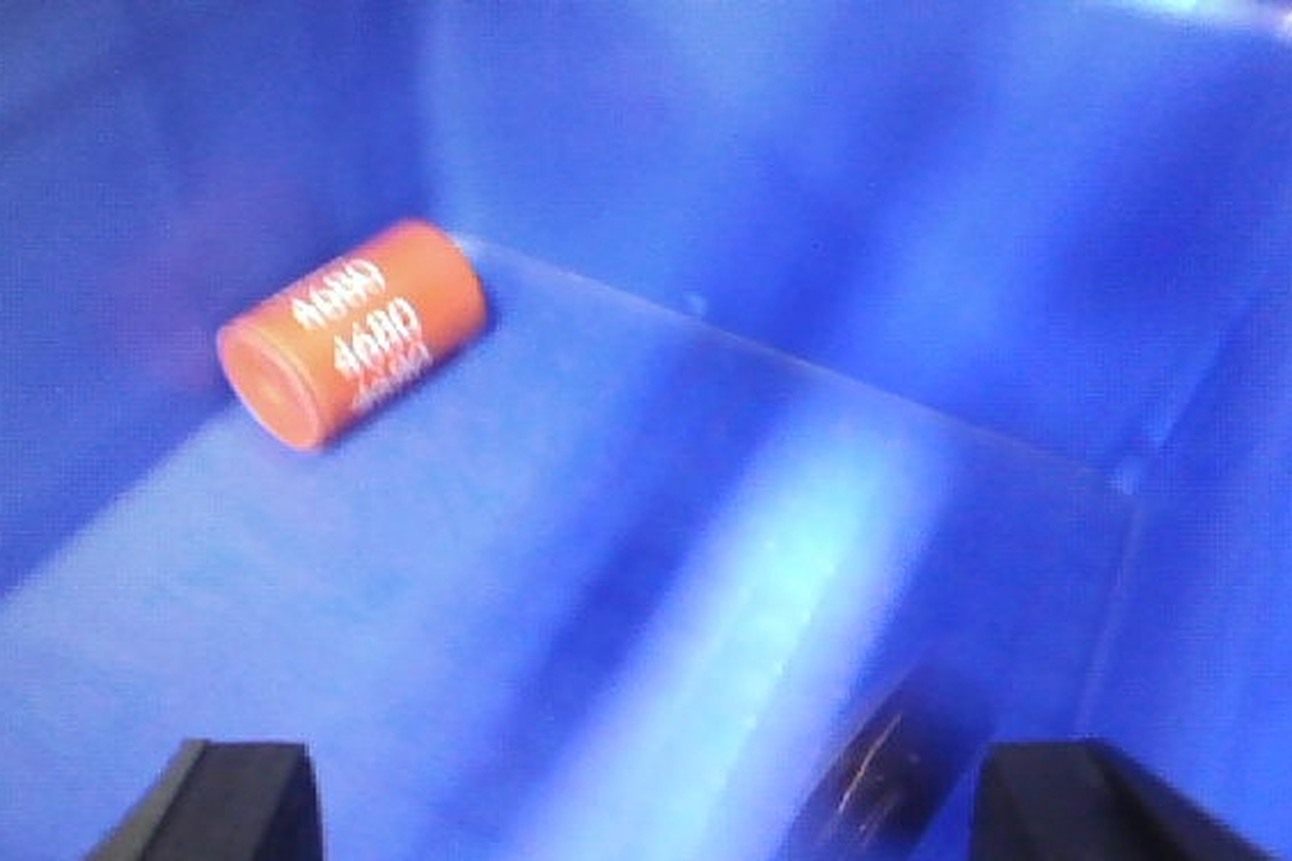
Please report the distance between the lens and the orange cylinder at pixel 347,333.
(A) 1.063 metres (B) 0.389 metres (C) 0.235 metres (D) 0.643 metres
B

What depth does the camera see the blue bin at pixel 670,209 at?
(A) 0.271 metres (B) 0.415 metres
B

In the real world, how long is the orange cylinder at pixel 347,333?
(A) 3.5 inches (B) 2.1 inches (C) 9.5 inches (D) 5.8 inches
A

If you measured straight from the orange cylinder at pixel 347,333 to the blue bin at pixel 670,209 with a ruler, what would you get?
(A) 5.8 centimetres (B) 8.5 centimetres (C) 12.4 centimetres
C

